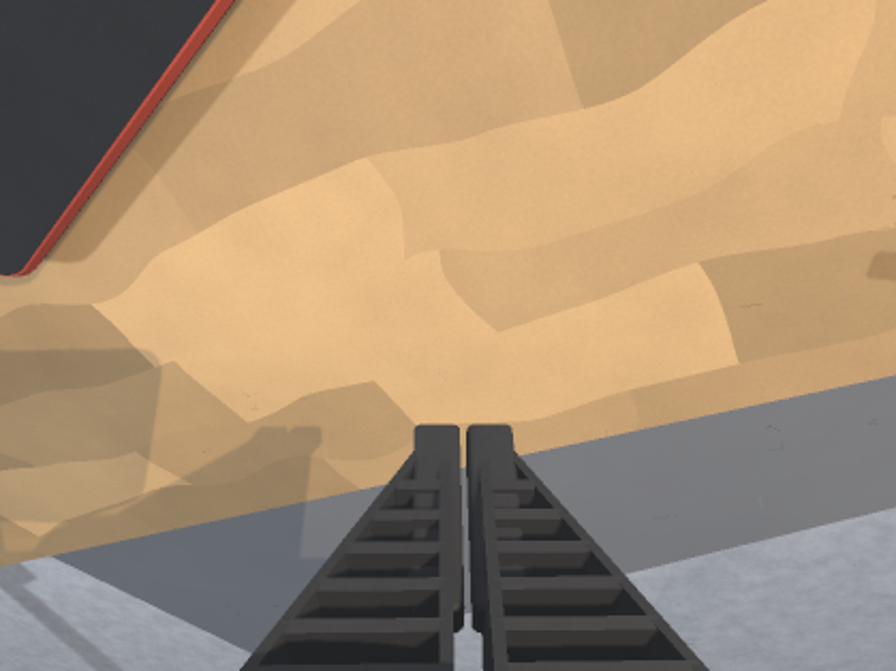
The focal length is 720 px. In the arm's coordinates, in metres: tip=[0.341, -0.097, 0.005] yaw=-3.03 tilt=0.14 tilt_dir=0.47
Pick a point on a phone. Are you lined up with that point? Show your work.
Phone: at (67, 18)
Spot straight below the gripper: (489, 226)
Error right in the image ≈ -0.072 m
Error up in the image ≈ 0.043 m
Image right, in the arm's axes = (cos(yaw), sin(yaw)) = (cos(-3.03), sin(-3.03)) = (-0.994, -0.111)
Image up, in the arm's axes = (-sin(yaw), cos(yaw)) = (0.111, -0.994)
Move = error right · image right + error up · image up = -0.072 · (-0.994, -0.111) + 0.043 · (0.111, -0.994) = (0.076, -0.035) m
New position = tip + move = (0.341, -0.097) + (0.076, -0.035) = (0.417, -0.132) m
Distance to move = √(0.076² + (-0.035)²) = 0.084 m
Lined up (within 0.02 m)? 0.084 ≥ 0.02, so no
